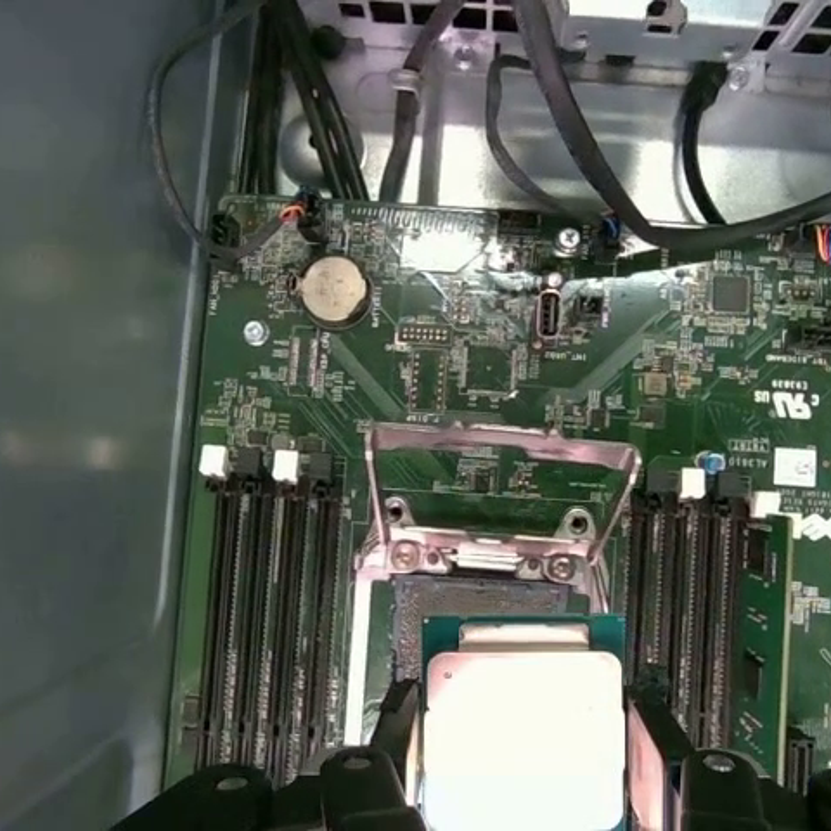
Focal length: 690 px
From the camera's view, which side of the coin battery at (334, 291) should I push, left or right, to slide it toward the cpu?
left
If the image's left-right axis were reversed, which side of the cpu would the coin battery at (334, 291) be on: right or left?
right
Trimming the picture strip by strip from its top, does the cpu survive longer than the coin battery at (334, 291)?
yes
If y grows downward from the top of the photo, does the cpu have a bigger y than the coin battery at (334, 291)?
yes
